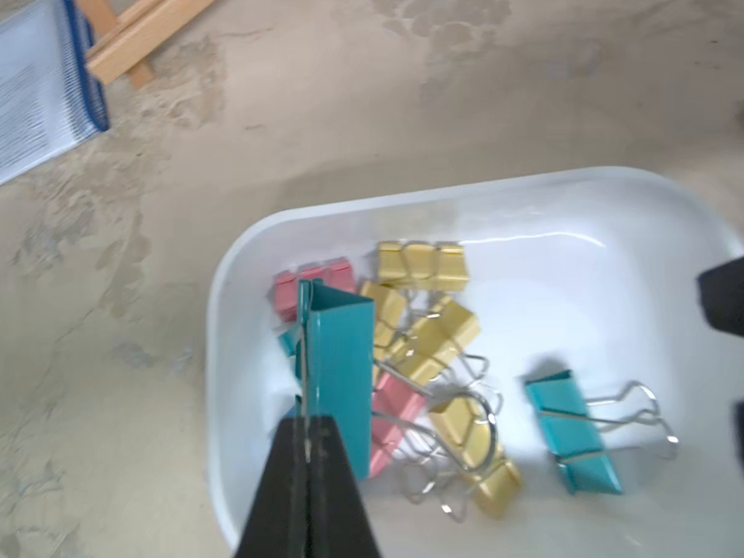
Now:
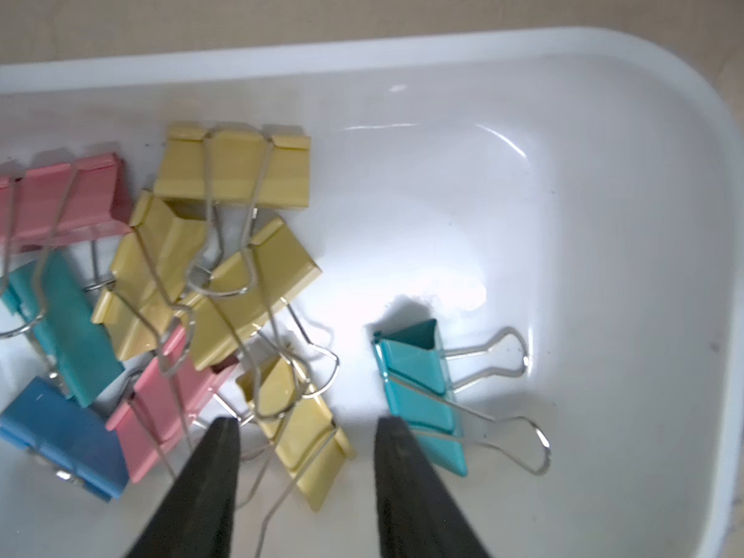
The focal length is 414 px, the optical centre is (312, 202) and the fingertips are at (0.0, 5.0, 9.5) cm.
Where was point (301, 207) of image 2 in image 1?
[463, 284]
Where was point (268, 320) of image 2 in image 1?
[448, 365]
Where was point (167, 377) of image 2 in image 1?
[384, 397]
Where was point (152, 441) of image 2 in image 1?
[376, 444]
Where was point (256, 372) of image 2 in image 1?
[443, 405]
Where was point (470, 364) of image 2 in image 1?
[609, 410]
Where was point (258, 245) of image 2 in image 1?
[437, 312]
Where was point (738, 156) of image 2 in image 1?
[727, 231]
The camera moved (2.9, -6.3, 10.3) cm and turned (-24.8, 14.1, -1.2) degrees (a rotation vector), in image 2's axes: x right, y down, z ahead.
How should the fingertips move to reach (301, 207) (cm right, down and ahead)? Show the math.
Same point in image 1: (463, 284)
Lens distortion: small, but non-square pixels can throw off triangulation
Estimated depth ≈ 13.9 cm
Right of the camera = (x − centre x) × depth / focal length = (301 − 312) × 13.9 / 414 = -0.4 cm
Down from the camera = (y − centre y) × depth / focal length = (207 − 202) × 13.9 / 414 = 0.2 cm
From the fingertips = (right, down, depth) − fingertips = (-0.4, 0.2, 13.9) − (0.0, 5.0, 9.5) = (-0.4, -4.8, 4.4) cm
If I closed now, would that point be between the fingertips? no
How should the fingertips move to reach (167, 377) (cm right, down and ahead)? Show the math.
Same point in image 1: (384, 397)
Lens distortion: small
Corrected for the turn = (384, 397) rotated by (24.8, -14.1, 1.2) degrees = (276, 204)
Disparity in y = 204 − 377 = -173 px
Pixels from centre = 204 − 202 = 2 px
Depth = (focal length × move down − pixels from centre × move ahead) / disparity = (414 × (-6.3) − 2 × 10.3) / (-173) = (-2608.2 − 20.6) / (-173) = -2628.8 / (-173) = 15.2 cm
Right of the camera ≈ -5.3 cm
Down from the camera ≈ 6.0 cm
From the fingertips = (right, down, depth) − fingertips = (-5.3, 6.0, 15.2) − (0.0, 5.0, 9.5) = (-5.3, 1.0, 5.7) cm
If I closed now, would that point be between the fingertips? no
